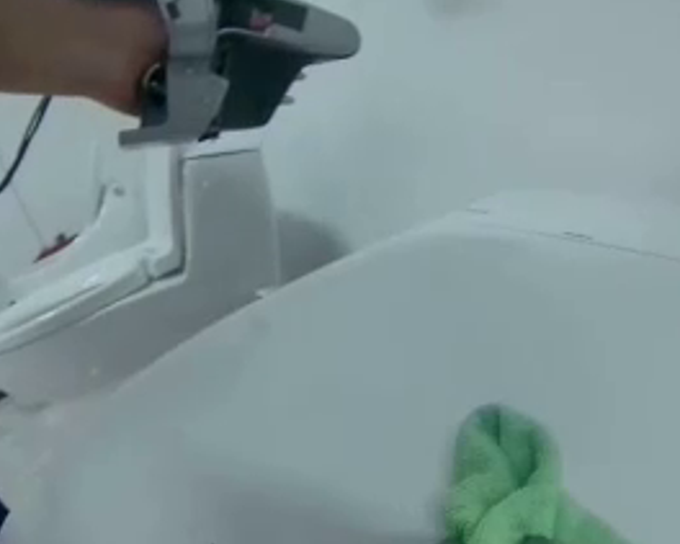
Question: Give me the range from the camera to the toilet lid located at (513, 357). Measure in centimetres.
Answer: 19.6 cm from the camera.

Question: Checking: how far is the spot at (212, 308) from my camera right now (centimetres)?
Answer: I'd estimate 93.3 cm.

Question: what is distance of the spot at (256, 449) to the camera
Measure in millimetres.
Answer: I'd estimate 184 mm.

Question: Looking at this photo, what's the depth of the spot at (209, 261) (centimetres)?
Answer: Maybe 90.0 cm.

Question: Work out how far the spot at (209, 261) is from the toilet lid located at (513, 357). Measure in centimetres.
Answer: My estimate is 80.1 cm.

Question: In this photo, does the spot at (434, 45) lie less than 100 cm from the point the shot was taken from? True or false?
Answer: true

